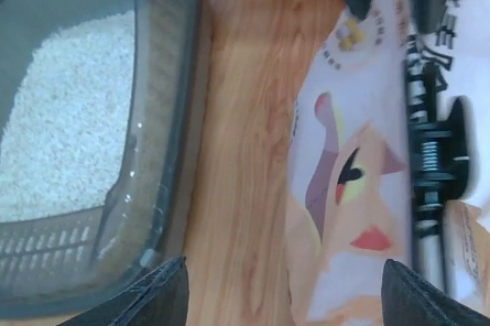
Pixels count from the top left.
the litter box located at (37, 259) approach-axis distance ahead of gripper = 10.7 centimetres
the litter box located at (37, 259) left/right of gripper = left
